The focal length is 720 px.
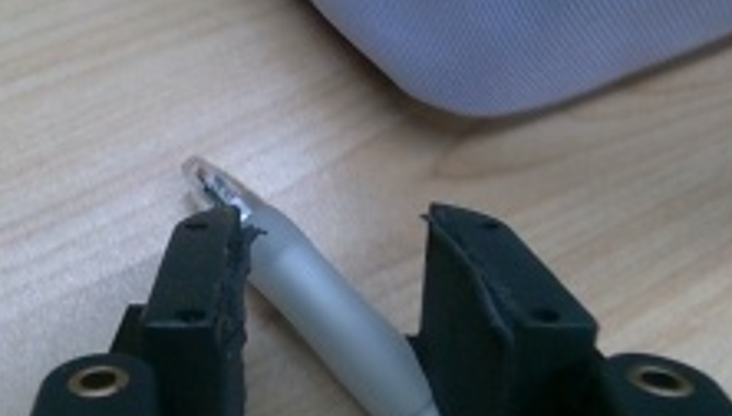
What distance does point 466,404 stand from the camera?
0.084 m

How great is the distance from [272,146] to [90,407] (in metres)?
0.076

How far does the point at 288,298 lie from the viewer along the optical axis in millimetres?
97

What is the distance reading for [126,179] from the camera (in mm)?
123

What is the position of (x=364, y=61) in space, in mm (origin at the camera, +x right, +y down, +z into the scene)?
(-1, -29, 144)

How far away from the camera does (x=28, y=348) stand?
0.106 metres

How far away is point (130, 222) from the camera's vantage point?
0.391ft

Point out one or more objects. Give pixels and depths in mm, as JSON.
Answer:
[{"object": "pen", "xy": [341, 325], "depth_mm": 96}]

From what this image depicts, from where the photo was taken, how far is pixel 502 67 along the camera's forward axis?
116mm

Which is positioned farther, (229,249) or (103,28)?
(103,28)

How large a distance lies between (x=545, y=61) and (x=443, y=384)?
0.054 m

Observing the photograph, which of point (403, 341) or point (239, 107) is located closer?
point (403, 341)

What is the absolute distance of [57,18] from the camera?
5.35 inches

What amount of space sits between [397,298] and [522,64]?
0.136 ft

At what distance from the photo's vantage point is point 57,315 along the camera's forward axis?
0.359 ft

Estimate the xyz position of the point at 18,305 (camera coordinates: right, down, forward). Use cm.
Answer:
(-5.6, 1.6, 10.9)

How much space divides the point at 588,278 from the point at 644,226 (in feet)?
0.054

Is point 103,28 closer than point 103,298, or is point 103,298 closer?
point 103,298
